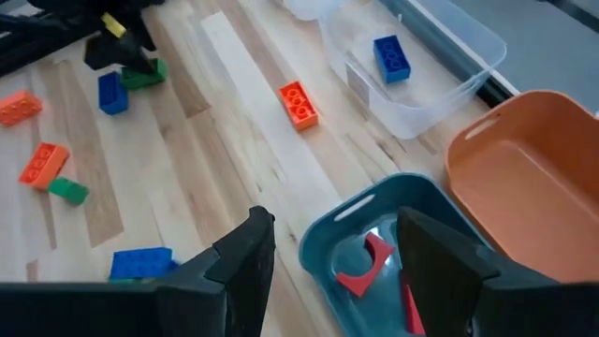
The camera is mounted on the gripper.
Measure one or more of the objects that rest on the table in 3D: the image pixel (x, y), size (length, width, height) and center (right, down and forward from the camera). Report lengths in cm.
- orange toy brick: [302, 114]; [6.9, 3.4, 2.3]; [-0.1, -8.3, 41.8] cm

